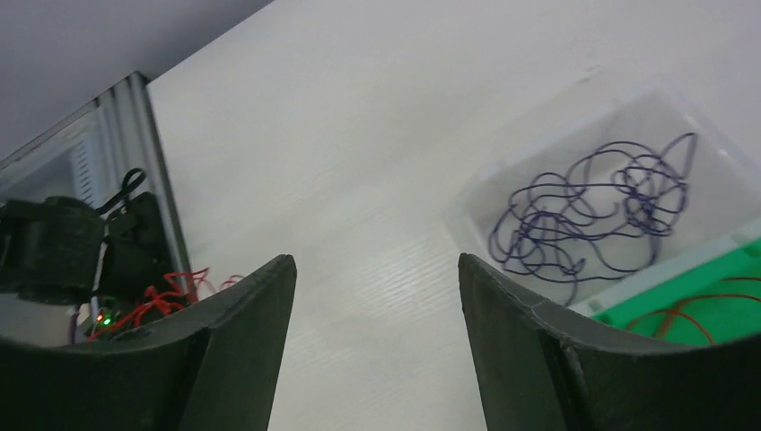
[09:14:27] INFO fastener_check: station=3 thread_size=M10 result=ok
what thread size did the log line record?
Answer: the thread size in the log is M10.
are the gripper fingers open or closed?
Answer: open, with a gap between them
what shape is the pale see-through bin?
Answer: it's a rectangular box.
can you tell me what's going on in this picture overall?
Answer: two dark gripper fingers reach in from the bottom over a pale tabletop. there are bins with cords in them on the right, and some dark equipment with red strands near it on the left. most of the table in between is bare.
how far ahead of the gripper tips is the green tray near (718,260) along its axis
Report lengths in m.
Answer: 0.039 m.
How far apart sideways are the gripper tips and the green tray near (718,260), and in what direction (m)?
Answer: 0.197 m right.
